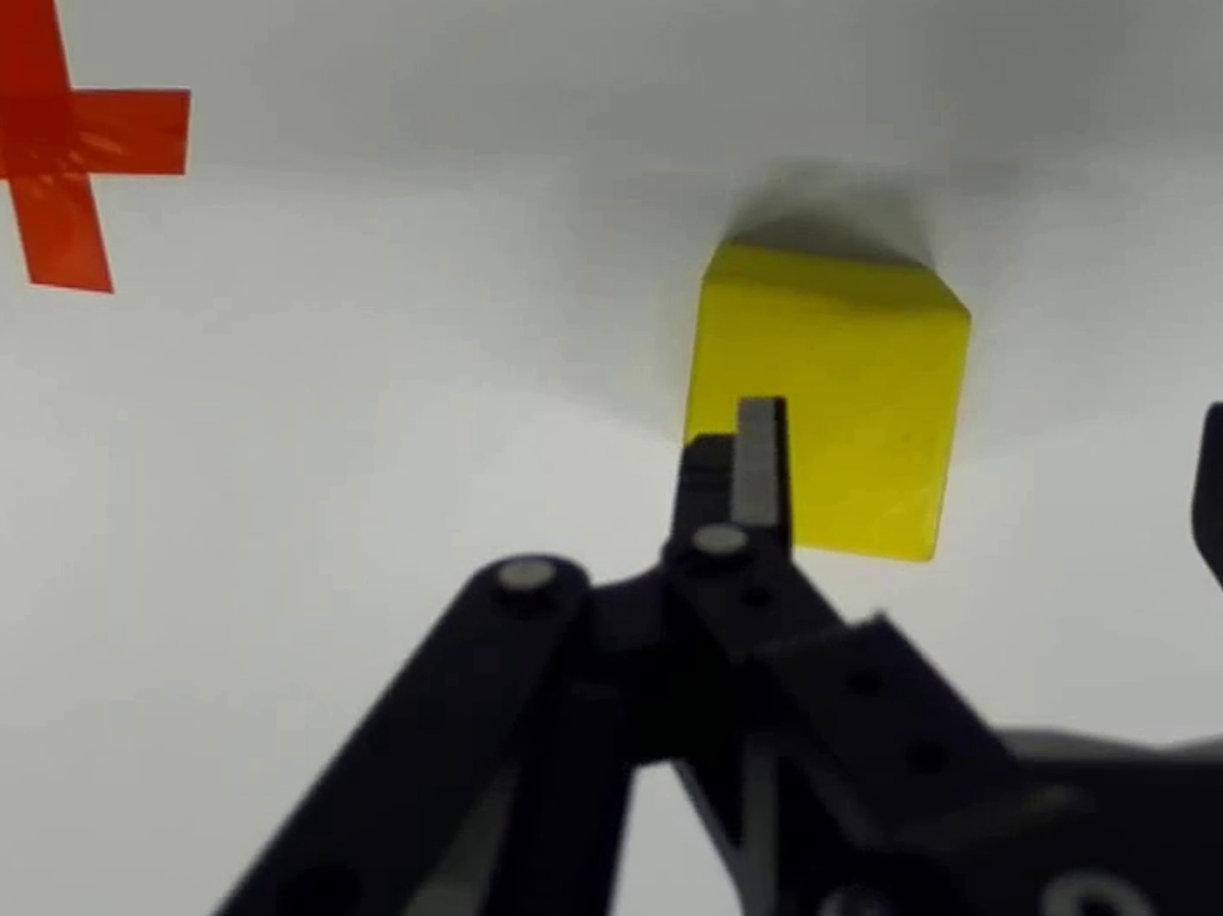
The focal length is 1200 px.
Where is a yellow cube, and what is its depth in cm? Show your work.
Location: (831, 333)
Edge pixels: (691, 384), (955, 419)
Size in the image = sqrt((955 - 691)^2 + (419 - 384)^2) = 266 px
Actual size: about 4.9 cm
Distance from the camera = focal length * actual size / size in the image = 1200 * 4.9 / 266 = 22.1 cm
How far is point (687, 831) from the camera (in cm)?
29.2
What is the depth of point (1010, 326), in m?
0.269
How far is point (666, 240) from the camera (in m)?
0.266
